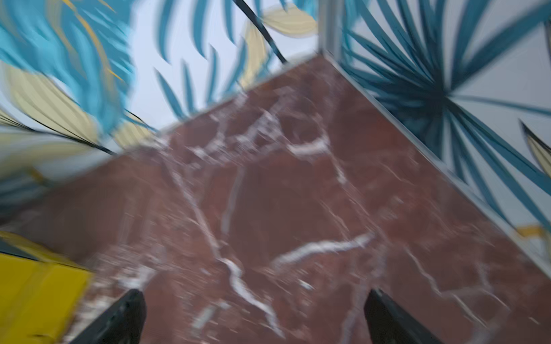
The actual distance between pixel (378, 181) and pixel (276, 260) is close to 175 mm.
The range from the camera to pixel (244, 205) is 348 mm.
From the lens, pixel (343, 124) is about 392 mm away.
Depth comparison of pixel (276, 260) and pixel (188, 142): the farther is pixel (188, 142).
